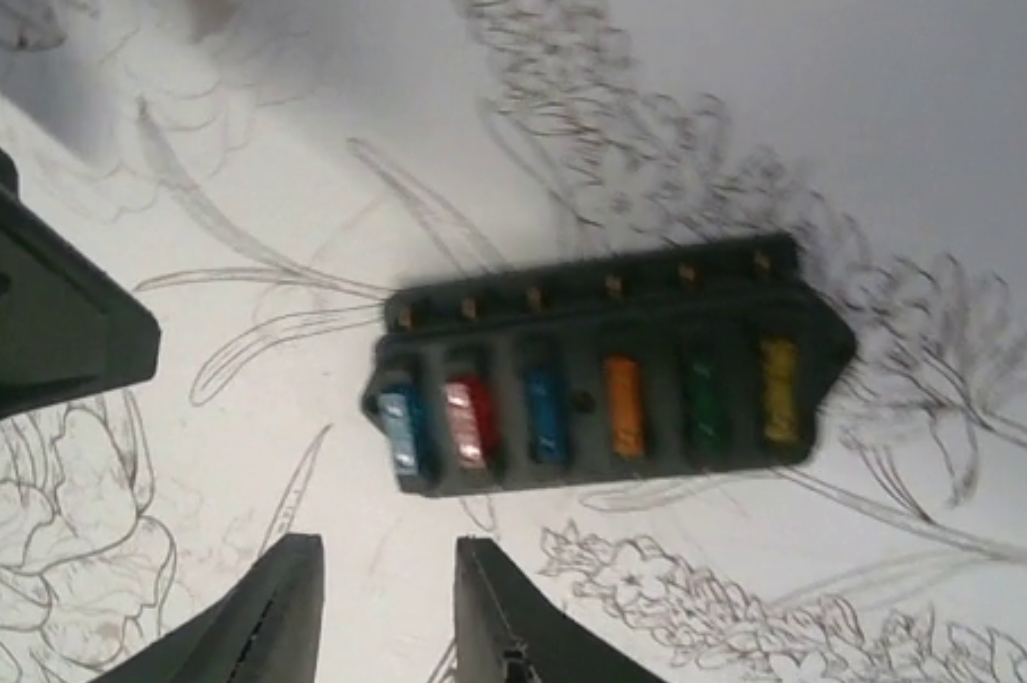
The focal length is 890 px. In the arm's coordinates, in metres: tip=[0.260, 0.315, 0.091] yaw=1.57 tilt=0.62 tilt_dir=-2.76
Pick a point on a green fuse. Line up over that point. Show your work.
Green fuse: at (702, 381)
Where the gripper would land: (444, 450)
Gap right in the picture: about 0.054 m
Gap up in the picture: about 0.021 m
Picture right, in the arm's axes = (cos(yaw), sin(yaw)) = (cos(1.57), sin(1.57)) = (0.001, 1.000)
Picture up, in the arm's axes = (-sin(yaw), cos(yaw)) = (-1.000, 0.001)
Move = gap right * picture right + gap up * picture up = 0.054 * (0.001, 1.000) + 0.021 * (-1.000, 0.001) = (-0.021, 0.054) m
Target = tip + move = (0.260, 0.315) + (-0.021, 0.054) = (0.239, 0.369) m
Distance to move = sqrt((-0.021)^2 + 0.054^2) = 0.058 m
Already lined up (within 0.02 m)? 0.058 >= 0.02, so no
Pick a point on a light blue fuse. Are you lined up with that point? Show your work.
Light blue fuse: at (401, 410)
Where the gripper would land: (444, 450)
Gap right in the picture: about -0.010 m
Gap up in the picture: about 0.009 m
Picture right, in the arm's axes = (cos(yaw), sin(yaw)) = (cos(1.57), sin(1.57)) = (0.001, 1.000)
Picture up, in the arm's axes = (-sin(yaw), cos(yaw)) = (-1.000, 0.001)
Move = gap right * picture right + gap up * picture up = -0.010 * (0.001, 1.000) + 0.009 * (-1.000, 0.001) = (-0.009, -0.010) m
Target = tip + move = (0.260, 0.315) + (-0.009, -0.010) = (0.251, 0.305) m
Distance to move = sqrt((-0.009)^2 + (-0.010)^2) = 0.013 m
Lined up (within 0.02 m)? 0.013 < 0.02, so yes
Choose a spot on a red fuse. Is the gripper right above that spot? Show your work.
Red fuse: at (467, 396)
Where the gripper would land: (444, 450)
Gap right in the picture: about 0.006 m
Gap up in the picture: about 0.014 m
Picture right, in the arm's axes = (cos(yaw), sin(yaw)) = (cos(1.57), sin(1.57)) = (0.001, 1.000)
Picture up, in the arm's axes = (-sin(yaw), cos(yaw)) = (-1.000, 0.001)
Move = gap right * picture right + gap up * picture up = 0.006 * (0.001, 1.000) + 0.014 * (-1.000, 0.001) = (-0.014, 0.006) m
Target = tip + move = (0.260, 0.315) + (-0.014, 0.006) = (0.246, 0.321) m
Distance to move = sqrt((-0.014)^2 + 0.006^2) = 0.015 m
Lined up (within 0.02 m)? 0.015 < 0.02, so yes
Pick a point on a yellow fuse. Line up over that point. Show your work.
Yellow fuse: at (779, 351)
Where the gripper would land: (444, 450)
Gap right in the picture: about 0.068 m
Gap up in the picture: about 0.028 m
Picture right, in the arm's axes = (cos(yaw), sin(yaw)) = (cos(1.57), sin(1.57)) = (0.001, 1.000)
Picture up, in the arm's axes = (-sin(yaw), cos(yaw)) = (-1.000, 0.001)
Move = gap right * picture right + gap up * picture up = 0.068 * (0.001, 1.000) + 0.028 * (-1.000, 0.001) = (-0.028, 0.068) m
Target = tip + move = (0.260, 0.315) + (-0.028, 0.068) = (0.232, 0.383) m
Distance to move = sqrt((-0.028)^2 + 0.068^2) = 0.074 m
Already lined up (within 0.02 m)? 0.074 >= 0.02, so no
